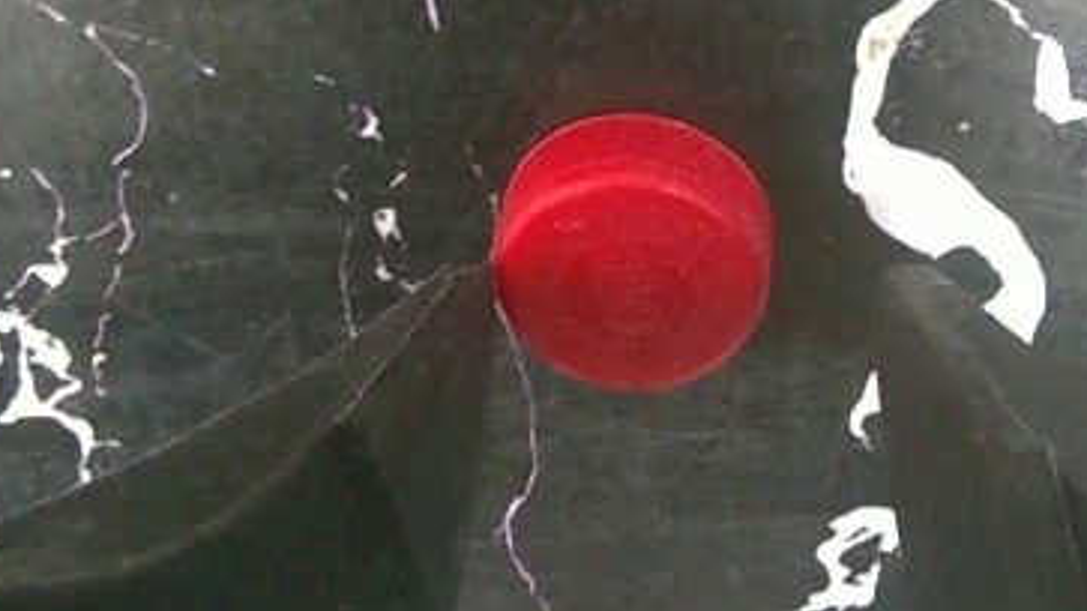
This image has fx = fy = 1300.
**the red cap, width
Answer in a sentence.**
The span of the red cap from edge to edge is 3.1 centimetres.

